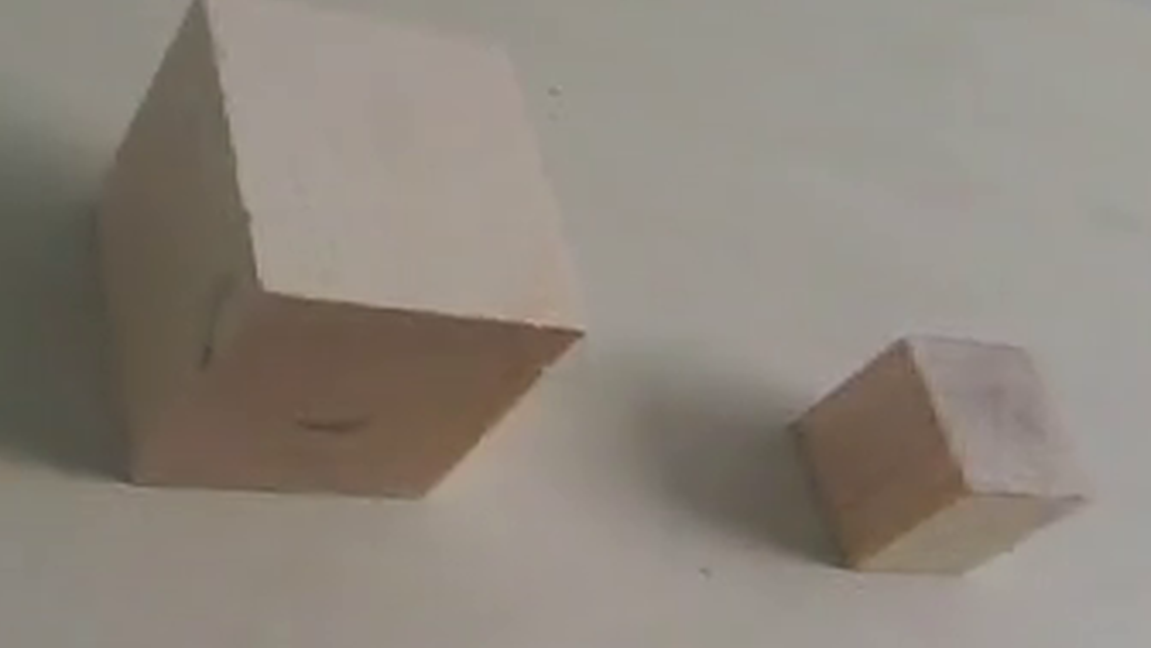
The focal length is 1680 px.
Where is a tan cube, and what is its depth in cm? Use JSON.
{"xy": [330, 231], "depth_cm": 34.5}
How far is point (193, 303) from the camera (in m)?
0.36
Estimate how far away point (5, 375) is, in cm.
38.7
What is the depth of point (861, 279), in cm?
55.7
